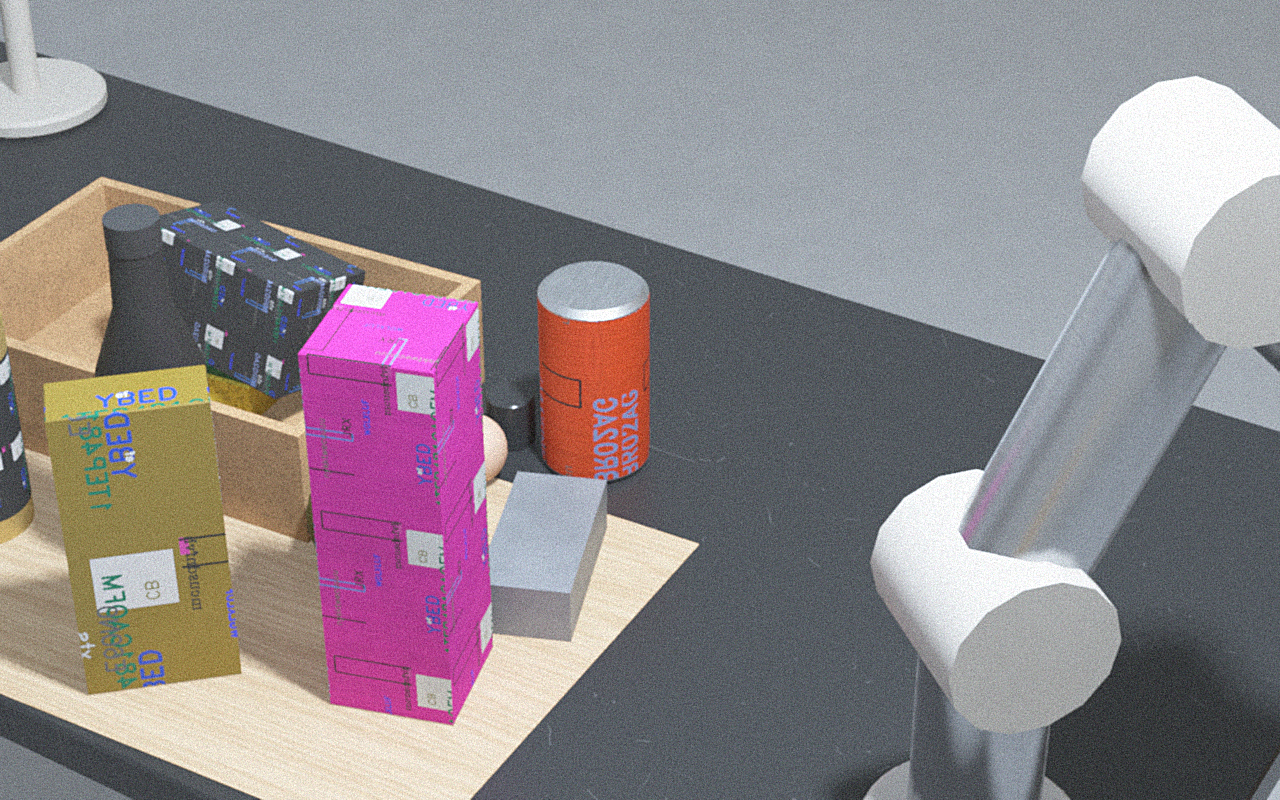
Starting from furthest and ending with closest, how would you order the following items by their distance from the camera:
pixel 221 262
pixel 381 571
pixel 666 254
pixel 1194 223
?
pixel 666 254 → pixel 221 262 → pixel 381 571 → pixel 1194 223

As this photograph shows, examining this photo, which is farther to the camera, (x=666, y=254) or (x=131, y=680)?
(x=666, y=254)

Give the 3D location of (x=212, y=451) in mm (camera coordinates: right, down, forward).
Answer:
(-219, 26, 1260)

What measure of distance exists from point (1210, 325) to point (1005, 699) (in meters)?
0.195

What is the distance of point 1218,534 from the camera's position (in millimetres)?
1448

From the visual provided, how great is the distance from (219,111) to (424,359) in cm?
78.9

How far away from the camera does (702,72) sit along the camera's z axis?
3399mm

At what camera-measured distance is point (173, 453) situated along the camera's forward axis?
125.6 cm

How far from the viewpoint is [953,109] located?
10.828 feet

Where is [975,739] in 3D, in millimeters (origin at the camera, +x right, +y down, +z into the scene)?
(153, 155, 1124)

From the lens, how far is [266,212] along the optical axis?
1.782m

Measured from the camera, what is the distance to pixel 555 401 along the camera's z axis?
57.76 inches

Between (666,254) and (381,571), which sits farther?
(666,254)

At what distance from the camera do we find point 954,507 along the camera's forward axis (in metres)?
1.112

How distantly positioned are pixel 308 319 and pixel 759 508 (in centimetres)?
29.7

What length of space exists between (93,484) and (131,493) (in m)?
0.020

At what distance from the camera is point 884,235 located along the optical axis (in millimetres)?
3010
